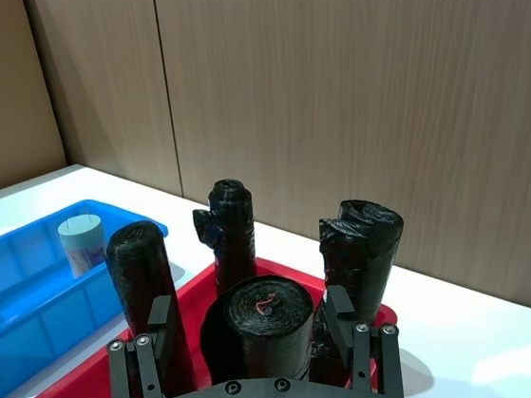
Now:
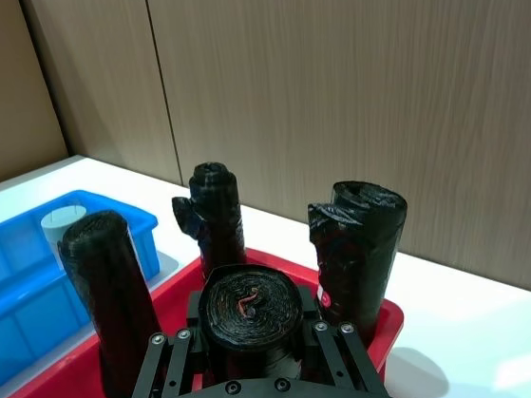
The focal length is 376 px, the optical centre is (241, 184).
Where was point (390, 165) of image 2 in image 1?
[382, 184]
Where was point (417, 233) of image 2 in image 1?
[405, 246]
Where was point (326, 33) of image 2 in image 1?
[327, 65]
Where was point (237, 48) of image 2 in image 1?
[244, 73]
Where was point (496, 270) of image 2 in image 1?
[474, 280]
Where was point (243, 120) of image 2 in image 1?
[246, 138]
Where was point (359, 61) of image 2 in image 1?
[357, 91]
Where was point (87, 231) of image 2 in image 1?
[131, 238]
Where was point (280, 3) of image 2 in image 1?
[286, 35]
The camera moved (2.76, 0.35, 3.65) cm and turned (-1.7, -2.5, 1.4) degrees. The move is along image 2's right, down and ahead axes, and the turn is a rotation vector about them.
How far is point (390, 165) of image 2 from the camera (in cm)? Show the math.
Match in image 1: (382, 184)
Lens distortion: small
With the camera's turn undone = (382, 184) rotated by (1.7, 2.5, -1.4) degrees = (401, 169)
Parallax in x = 401 - 390 = 11 px
Pixels from centre = 401 - 241 = 160 px
Depth = (focal length * move right - pixels from centre * move ahead) / parallax = (376 * 2.76 - 160 * 3.65) / 11 = (1037.76 - 584) / 11 = 453.76 / 11 = 41.3 cm
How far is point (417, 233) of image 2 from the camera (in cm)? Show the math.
Match in image 1: (405, 246)
Lens distortion: small
With the camera's turn undone = (405, 246) rotated by (1.7, 2.5, -1.4) degrees = (426, 231)
Parallax in x = 426 - 417 = 9 px, too small to triangulate
Depth: about 41.9 cm
